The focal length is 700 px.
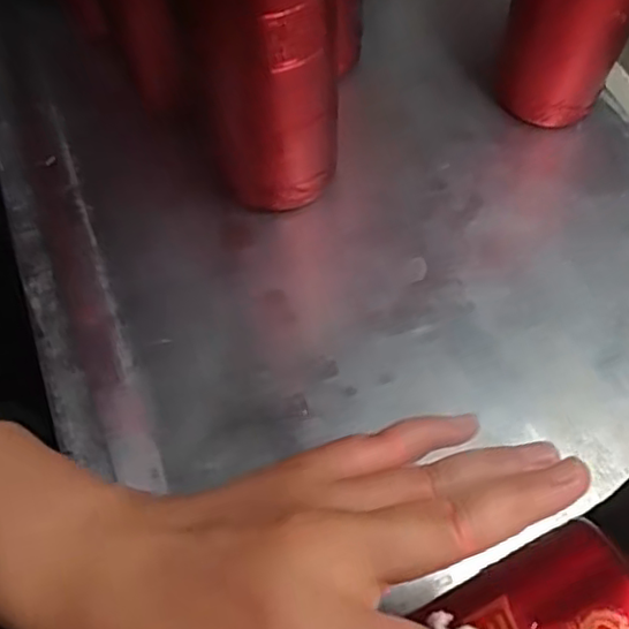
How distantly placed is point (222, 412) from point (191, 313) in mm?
65

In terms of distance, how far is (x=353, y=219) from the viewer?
453 mm

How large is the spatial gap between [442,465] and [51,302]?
27.6 cm

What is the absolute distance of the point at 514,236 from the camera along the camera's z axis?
1.478 ft

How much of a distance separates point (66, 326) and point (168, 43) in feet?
0.78

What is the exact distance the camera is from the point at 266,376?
0.40 metres

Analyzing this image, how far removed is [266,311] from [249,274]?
0.094ft

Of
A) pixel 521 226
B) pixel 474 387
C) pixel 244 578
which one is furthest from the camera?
pixel 521 226

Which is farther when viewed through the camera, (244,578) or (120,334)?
(120,334)

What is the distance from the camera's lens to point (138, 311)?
0.43m

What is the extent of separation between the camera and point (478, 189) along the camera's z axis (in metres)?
0.47

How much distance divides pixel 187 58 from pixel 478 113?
0.22 metres

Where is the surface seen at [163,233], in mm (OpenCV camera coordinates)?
(-95, -53, 462)

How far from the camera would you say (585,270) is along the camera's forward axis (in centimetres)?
43.1

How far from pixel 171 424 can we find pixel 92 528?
0.16 metres

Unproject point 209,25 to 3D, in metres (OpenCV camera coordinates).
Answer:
(-0.074, -0.205, 0.500)

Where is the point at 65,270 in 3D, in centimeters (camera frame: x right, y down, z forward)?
(-14.7, -2.8, 44.3)

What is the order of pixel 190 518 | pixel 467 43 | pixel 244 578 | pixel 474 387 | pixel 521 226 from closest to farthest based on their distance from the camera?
pixel 244 578 < pixel 190 518 < pixel 474 387 < pixel 521 226 < pixel 467 43

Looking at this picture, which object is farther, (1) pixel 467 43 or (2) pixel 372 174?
(1) pixel 467 43

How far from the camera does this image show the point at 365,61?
53.1 centimetres

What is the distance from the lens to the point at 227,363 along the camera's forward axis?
0.41m

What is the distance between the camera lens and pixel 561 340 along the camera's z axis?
41.0 cm
